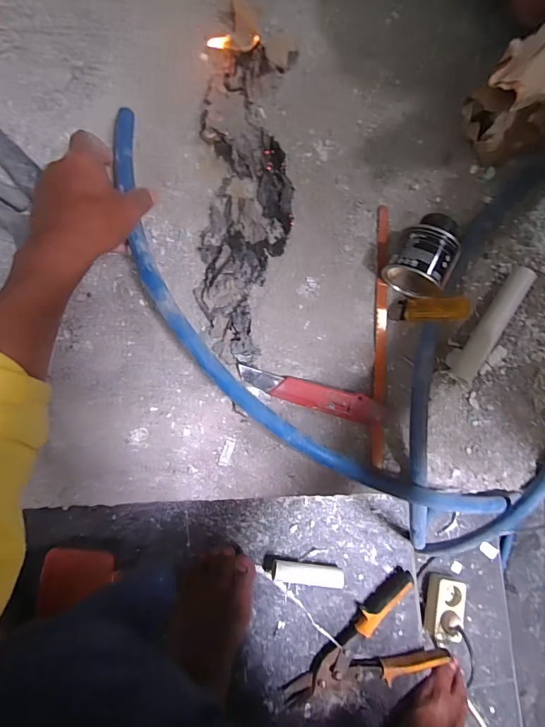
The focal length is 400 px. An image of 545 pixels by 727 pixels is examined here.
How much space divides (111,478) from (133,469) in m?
0.03

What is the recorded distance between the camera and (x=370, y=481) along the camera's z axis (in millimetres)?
401

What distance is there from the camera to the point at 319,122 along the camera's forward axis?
1.538 feet

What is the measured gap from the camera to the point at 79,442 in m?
0.42

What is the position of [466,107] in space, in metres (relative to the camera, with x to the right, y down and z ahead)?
(0.204, -0.270, 0.418)

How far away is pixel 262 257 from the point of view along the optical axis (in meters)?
0.44

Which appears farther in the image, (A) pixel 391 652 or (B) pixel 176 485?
(A) pixel 391 652

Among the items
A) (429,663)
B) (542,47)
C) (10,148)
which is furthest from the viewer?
(429,663)

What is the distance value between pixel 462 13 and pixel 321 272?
0.36 meters

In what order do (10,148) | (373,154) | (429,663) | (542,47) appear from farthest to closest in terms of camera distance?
(429,663) → (373,154) → (10,148) → (542,47)

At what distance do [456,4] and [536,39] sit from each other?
0.18m

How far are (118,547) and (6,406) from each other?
352 millimetres

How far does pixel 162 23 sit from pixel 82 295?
1.064 feet

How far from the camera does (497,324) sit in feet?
1.48

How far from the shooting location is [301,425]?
451 mm

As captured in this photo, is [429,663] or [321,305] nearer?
[321,305]

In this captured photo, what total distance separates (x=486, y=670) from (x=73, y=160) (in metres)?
1.11

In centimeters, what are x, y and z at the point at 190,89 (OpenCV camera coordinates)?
(-9.4, -31.5, 45.5)

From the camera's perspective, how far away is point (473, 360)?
456 millimetres

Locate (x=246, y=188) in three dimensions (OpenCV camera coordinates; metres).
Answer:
(-0.029, -0.200, 0.453)

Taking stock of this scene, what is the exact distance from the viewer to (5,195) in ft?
1.38

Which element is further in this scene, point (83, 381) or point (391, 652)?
point (391, 652)

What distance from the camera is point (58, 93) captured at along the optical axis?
433mm
